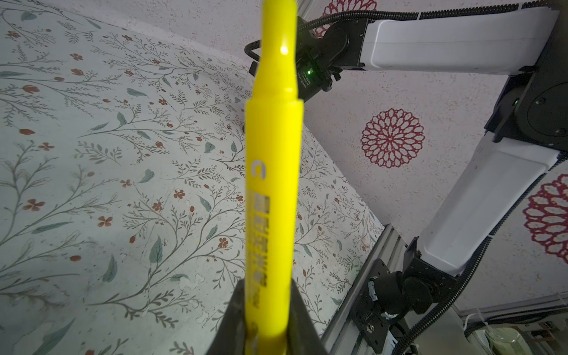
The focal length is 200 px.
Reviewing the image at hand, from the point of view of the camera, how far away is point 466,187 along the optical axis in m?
0.269

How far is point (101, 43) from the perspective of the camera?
1.294ft

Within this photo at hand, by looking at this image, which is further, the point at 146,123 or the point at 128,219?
the point at 146,123

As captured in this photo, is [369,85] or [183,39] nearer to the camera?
[183,39]

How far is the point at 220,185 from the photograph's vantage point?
1.168 ft

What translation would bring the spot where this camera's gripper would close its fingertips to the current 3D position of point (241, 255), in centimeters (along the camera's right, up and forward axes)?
(-3.8, -6.3, 20.9)

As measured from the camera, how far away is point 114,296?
20.1 centimetres

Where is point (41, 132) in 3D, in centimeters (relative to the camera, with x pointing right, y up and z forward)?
(-28.1, 5.0, 24.7)

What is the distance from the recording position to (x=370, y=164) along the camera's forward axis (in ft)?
2.187

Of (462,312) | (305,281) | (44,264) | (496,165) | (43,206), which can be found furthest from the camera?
(462,312)

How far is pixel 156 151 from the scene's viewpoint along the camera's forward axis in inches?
12.74

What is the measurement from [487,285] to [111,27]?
1.096 m

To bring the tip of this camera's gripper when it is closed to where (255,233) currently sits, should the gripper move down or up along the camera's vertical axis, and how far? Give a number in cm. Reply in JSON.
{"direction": "up", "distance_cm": 3.5}

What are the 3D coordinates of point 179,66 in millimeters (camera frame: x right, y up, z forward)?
(-221, 256, 500)

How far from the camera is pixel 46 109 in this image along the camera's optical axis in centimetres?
26.6

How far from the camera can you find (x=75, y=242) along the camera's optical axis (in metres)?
0.208

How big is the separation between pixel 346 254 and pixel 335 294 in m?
0.104

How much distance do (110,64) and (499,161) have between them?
2.040ft

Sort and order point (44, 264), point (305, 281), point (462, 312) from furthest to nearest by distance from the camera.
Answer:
point (462, 312) → point (305, 281) → point (44, 264)

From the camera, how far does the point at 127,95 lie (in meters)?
0.355

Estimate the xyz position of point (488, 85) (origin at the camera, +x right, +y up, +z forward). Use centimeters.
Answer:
(52.1, 19.8, 46.7)

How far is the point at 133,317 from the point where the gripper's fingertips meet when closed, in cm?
19.0

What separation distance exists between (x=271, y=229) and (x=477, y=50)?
0.343m

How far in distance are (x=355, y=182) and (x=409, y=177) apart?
158 mm

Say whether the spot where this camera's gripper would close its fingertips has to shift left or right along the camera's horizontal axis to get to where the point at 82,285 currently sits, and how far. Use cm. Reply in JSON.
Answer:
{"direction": "left", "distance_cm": 17.8}

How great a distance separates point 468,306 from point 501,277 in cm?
11.6

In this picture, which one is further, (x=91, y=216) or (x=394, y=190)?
(x=394, y=190)
